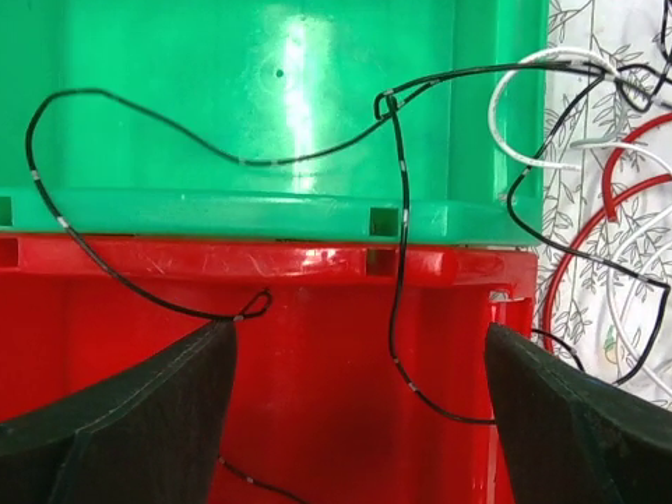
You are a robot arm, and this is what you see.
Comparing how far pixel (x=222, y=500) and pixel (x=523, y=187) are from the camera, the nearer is pixel (x=523, y=187).
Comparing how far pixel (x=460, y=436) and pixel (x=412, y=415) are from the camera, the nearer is pixel (x=460, y=436).
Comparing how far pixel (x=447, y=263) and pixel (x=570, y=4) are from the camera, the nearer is pixel (x=447, y=263).
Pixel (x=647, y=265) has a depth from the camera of twenty-one centimetres.
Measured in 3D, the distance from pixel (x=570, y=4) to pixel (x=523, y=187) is nine centimetres.
